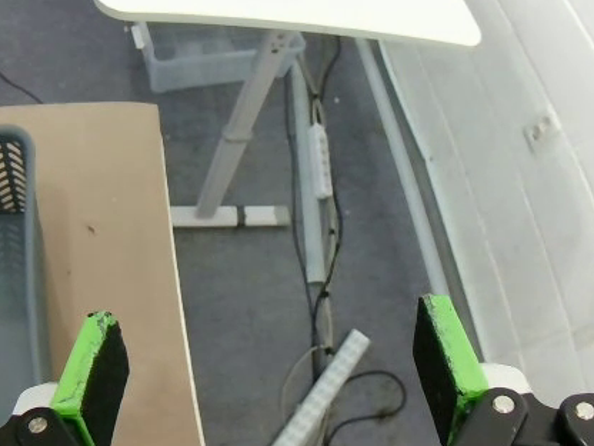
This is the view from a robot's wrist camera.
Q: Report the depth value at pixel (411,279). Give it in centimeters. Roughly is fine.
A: About 162 cm from the camera.
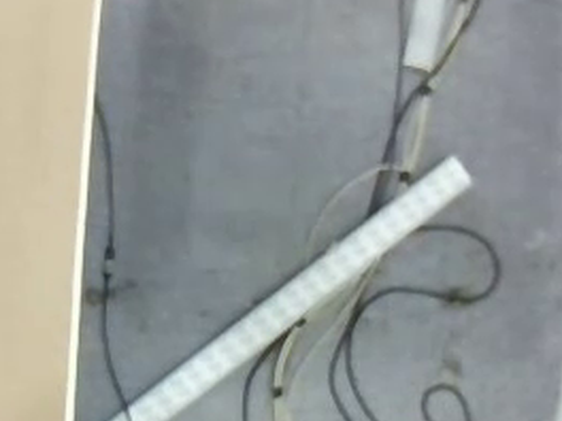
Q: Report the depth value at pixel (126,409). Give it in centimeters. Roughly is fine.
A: About 133 cm from the camera.
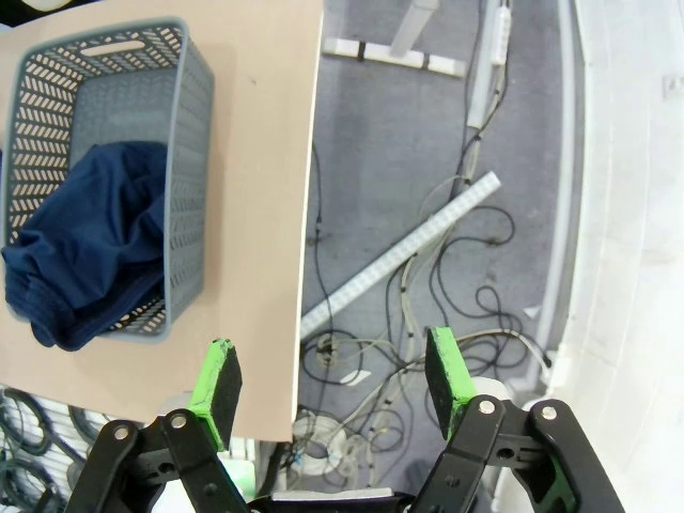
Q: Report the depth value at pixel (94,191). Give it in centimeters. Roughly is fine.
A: About 34 cm from the camera.
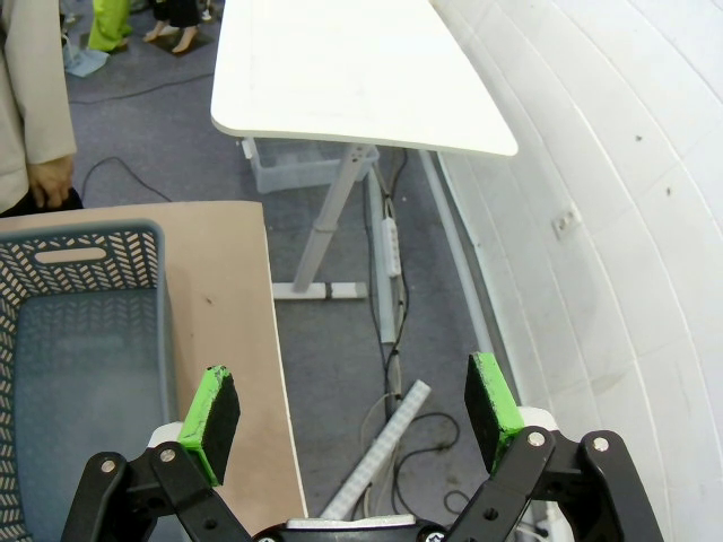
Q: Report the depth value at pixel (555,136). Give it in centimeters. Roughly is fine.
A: About 122 cm from the camera.
